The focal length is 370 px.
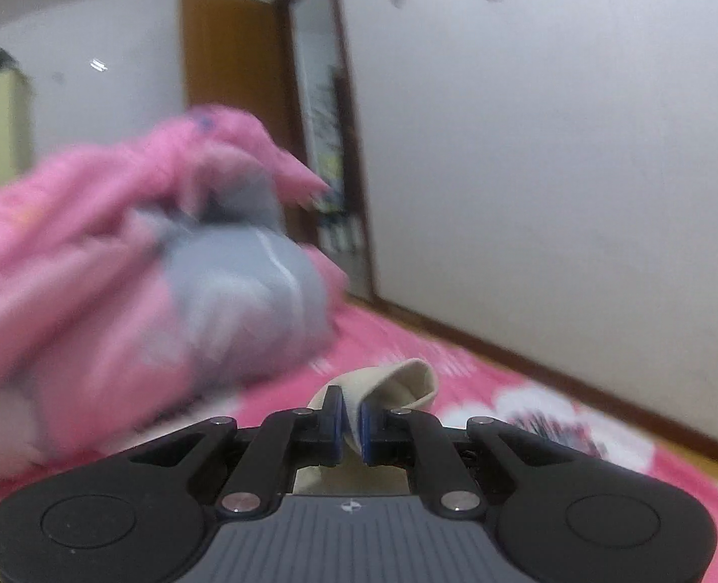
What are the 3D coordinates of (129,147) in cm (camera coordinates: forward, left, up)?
(43.7, 32.7, 21.0)

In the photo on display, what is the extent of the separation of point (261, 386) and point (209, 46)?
73.97 inches

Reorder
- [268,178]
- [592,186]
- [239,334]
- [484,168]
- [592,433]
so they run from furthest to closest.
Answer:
[484,168]
[592,186]
[268,178]
[239,334]
[592,433]

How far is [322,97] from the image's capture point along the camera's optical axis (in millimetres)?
1972

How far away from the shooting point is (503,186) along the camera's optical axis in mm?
1047

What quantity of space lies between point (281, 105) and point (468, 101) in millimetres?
1319

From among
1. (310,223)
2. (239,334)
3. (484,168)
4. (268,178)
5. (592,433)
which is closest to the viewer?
(592,433)

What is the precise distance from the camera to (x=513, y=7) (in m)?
0.759

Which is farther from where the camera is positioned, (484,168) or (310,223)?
(310,223)

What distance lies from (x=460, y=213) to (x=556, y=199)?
385 mm

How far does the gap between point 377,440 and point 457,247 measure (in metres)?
1.278

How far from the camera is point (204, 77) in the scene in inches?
61.89

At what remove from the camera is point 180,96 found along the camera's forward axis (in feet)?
5.513

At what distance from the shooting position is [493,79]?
0.932m

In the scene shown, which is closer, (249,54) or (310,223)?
(249,54)

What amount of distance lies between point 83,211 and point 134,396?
8.66 inches

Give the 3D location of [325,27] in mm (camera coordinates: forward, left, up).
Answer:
(1737, 179, 1494)

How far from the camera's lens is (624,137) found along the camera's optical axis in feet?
2.213

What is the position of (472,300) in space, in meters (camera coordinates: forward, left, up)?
(1.307, -0.408, -0.030)

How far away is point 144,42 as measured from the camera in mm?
1491

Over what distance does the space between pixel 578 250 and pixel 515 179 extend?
0.279 metres

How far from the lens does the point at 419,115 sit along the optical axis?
1.247m
